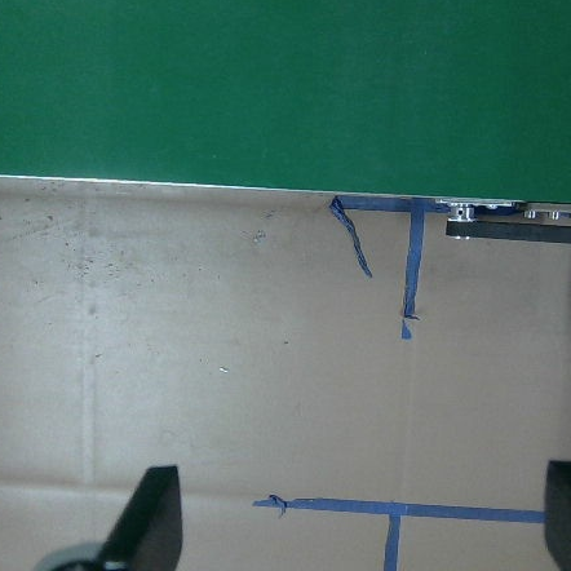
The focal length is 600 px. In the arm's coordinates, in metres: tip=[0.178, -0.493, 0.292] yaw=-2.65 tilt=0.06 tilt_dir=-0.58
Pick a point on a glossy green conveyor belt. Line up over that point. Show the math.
Glossy green conveyor belt: pixel (483, 74)
Spot straight below the gripper: (344, 315)
Gap right in the image ~ 0.086 m
Gap up in the image ~ 0.159 m
Image right, in the arm's axes = (cos(yaw), sin(yaw)) = (cos(-2.65), sin(-2.65)) = (-0.882, -0.472)
Image up, in the arm's axes = (-sin(yaw), cos(yaw)) = (0.472, -0.882)
Move = gap right * image right + gap up * image up = 0.086 * (-0.882, -0.472) + 0.159 * (0.472, -0.882) = (-0.001, -0.181) m
Target = tip + move = (0.178, -0.493) + (-0.001, -0.181) = (0.177, -0.674) m
Length of the move = sqrt((-0.001)**2 + (-0.181)**2) = 0.181 m
Already lined up (within 0.02 m)? 0.181 >= 0.02, so no
